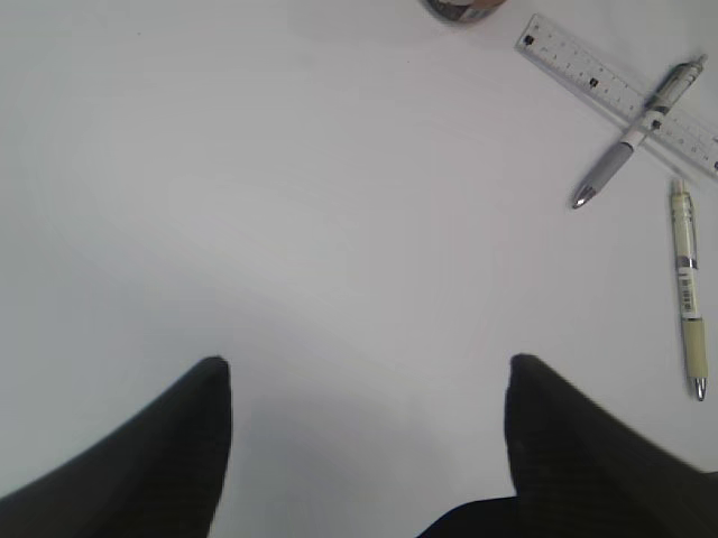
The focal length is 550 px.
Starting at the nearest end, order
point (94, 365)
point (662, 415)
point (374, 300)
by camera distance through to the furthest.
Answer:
point (94, 365), point (374, 300), point (662, 415)

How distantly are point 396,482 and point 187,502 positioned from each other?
9.29 inches

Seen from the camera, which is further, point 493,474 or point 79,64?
point 493,474

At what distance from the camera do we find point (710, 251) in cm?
36.7

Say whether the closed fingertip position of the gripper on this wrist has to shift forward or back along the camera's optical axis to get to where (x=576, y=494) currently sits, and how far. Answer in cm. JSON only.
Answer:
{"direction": "back", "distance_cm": 3.4}

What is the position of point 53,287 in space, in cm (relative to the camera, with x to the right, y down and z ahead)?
(-15.1, 1.8, 27.4)

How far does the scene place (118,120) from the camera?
0.286 metres

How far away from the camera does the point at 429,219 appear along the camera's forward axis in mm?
323

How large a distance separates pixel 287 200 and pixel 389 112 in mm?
79

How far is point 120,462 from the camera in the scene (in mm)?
79

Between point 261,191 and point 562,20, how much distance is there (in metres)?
0.218

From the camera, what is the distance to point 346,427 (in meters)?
0.304

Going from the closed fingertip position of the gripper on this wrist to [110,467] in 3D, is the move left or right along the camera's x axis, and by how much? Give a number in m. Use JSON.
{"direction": "left", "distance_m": 0.037}

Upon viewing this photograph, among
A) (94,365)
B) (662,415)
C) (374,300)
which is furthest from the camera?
(662,415)

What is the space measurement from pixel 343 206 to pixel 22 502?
25.1 cm

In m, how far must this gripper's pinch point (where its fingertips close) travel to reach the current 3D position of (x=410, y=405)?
0.202

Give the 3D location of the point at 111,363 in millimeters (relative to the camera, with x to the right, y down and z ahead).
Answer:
(-124, 57, 278)

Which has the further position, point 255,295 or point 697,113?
point 697,113

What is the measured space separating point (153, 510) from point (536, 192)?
11.96 inches

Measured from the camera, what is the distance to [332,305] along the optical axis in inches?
12.06

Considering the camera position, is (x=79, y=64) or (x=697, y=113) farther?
(x=697, y=113)

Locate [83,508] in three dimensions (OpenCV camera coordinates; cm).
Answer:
(-3.3, 3.1, 6.7)

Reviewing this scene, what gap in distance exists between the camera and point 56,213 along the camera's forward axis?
277mm

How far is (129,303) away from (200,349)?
0.042 m

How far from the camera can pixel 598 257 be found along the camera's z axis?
34.8 cm

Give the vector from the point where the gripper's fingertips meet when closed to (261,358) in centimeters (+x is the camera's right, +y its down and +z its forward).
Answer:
(-5.4, 2.6, 17.5)

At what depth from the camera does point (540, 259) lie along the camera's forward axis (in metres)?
0.338
